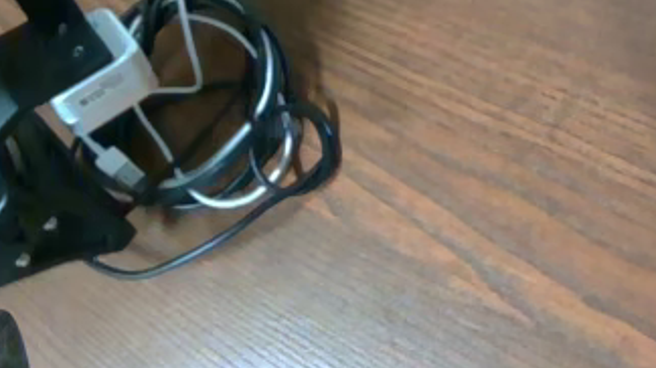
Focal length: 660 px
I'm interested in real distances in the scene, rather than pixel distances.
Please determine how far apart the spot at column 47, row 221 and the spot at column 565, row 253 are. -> roughly 23.3 centimetres
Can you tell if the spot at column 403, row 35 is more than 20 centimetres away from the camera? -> yes
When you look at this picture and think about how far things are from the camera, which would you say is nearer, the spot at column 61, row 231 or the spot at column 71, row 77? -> the spot at column 71, row 77
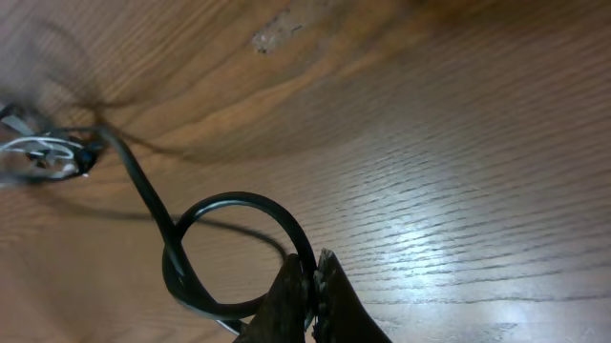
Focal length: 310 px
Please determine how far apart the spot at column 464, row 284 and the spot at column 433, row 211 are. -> roughly 5.2 centimetres
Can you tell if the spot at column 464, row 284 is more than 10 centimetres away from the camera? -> yes
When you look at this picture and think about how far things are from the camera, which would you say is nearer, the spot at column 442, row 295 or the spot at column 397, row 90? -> the spot at column 397, row 90
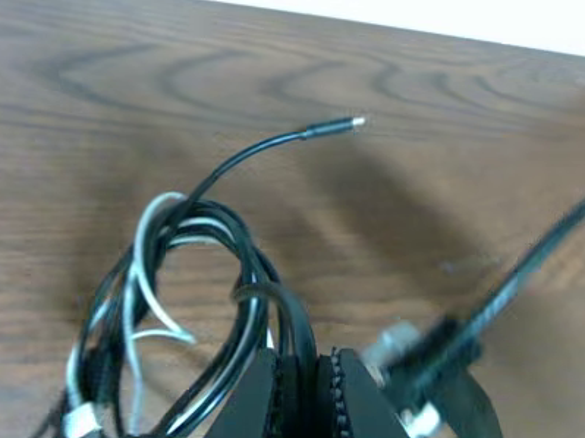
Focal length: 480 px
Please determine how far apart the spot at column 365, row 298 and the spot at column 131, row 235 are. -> roughly 21.1 centimetres
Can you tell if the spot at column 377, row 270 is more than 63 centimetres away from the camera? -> no
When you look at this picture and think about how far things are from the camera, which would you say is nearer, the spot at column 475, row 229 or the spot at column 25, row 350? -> the spot at column 25, row 350
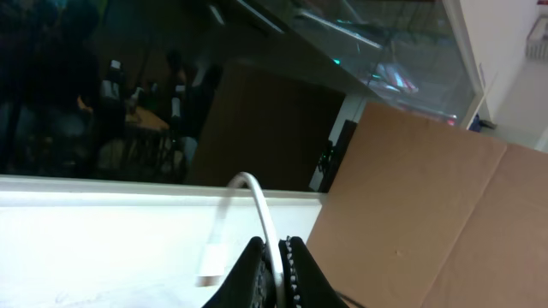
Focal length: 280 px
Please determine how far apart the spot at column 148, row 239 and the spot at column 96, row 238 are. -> roughly 10.1 centimetres
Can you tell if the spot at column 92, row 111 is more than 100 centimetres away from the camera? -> no
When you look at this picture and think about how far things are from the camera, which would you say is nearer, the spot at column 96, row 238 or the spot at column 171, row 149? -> the spot at column 96, row 238
